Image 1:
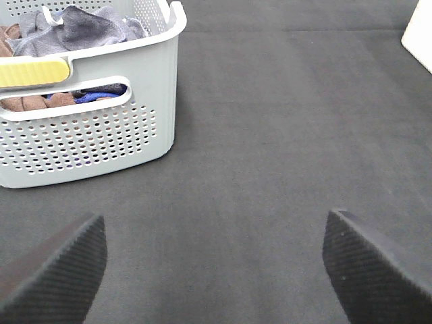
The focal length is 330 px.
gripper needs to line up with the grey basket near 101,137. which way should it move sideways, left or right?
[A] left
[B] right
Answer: A
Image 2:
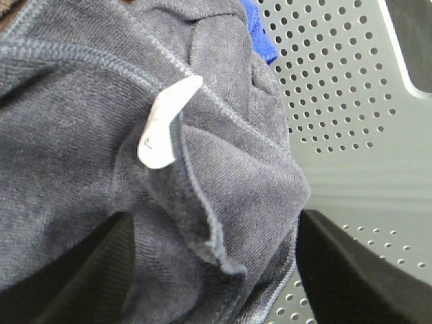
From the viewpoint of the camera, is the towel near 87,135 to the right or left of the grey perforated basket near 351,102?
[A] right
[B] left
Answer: B
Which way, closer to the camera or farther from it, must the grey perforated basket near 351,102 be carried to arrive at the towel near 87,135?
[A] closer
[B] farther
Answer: A
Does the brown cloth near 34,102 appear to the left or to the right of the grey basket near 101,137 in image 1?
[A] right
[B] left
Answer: B
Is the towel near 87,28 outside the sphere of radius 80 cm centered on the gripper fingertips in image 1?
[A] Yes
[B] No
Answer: B
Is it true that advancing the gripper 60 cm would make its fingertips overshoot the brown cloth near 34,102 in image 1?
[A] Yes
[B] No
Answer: A
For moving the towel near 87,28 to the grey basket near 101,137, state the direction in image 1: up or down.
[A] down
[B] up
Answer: A
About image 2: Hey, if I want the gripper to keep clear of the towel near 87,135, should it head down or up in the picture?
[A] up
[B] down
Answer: B
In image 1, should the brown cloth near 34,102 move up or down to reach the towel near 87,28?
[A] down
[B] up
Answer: B
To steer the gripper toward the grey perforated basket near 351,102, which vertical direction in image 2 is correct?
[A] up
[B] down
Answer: A
